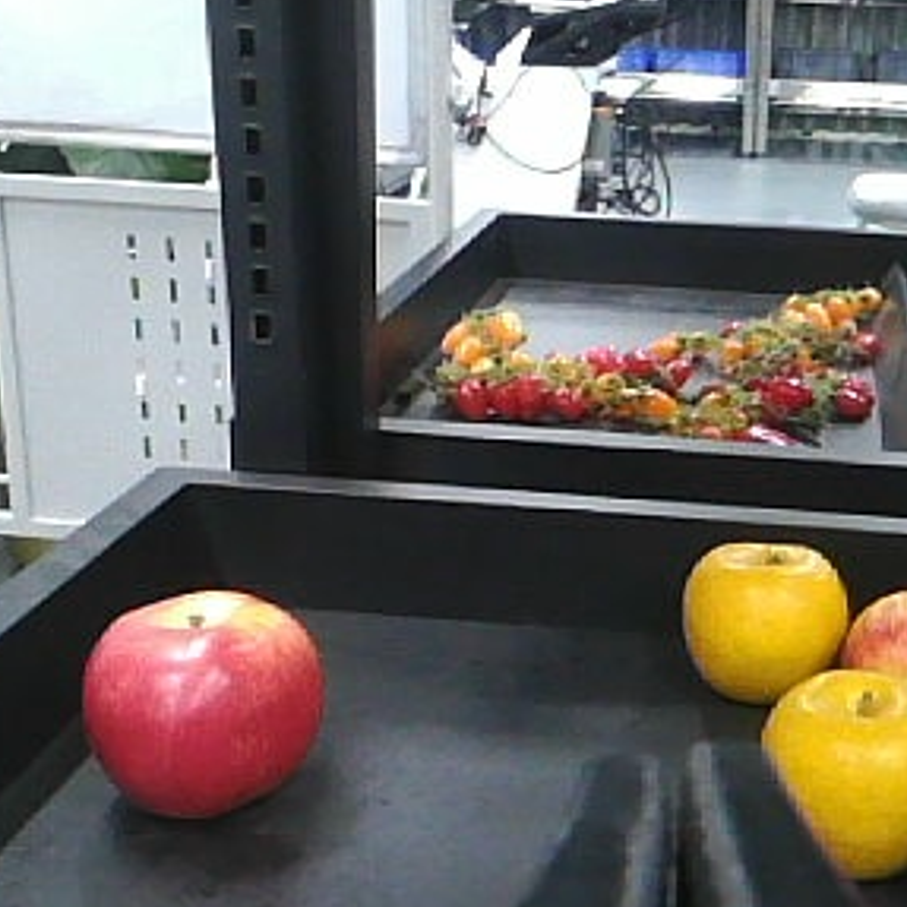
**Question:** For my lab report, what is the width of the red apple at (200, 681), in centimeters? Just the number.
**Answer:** 9.2

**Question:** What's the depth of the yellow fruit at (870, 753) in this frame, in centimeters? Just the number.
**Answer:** 60.9

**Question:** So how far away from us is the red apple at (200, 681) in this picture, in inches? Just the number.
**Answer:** 24.2

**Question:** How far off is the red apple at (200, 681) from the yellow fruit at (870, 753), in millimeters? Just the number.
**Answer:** 264

